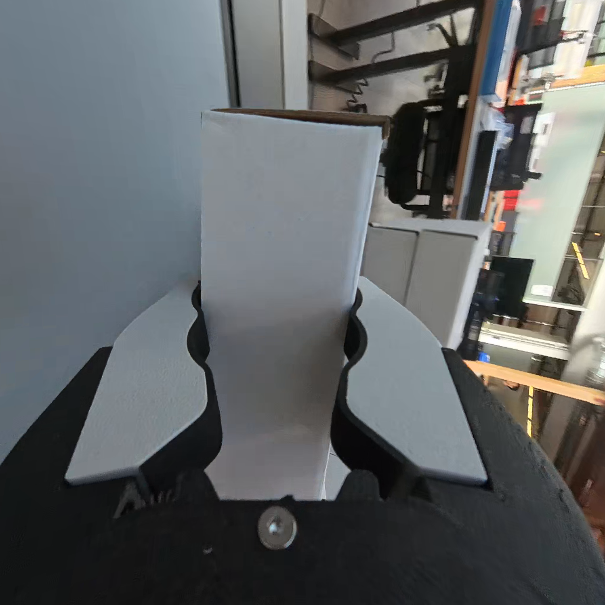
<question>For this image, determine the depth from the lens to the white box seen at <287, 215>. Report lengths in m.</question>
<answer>0.100 m</answer>
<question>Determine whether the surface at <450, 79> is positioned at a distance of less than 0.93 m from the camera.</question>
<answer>no</answer>
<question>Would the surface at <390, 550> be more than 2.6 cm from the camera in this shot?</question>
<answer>yes</answer>
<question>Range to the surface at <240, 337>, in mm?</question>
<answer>113 mm</answer>
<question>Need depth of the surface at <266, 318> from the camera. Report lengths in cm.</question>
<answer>11.1 cm</answer>
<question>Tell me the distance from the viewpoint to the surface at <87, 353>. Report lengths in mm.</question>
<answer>285 mm</answer>
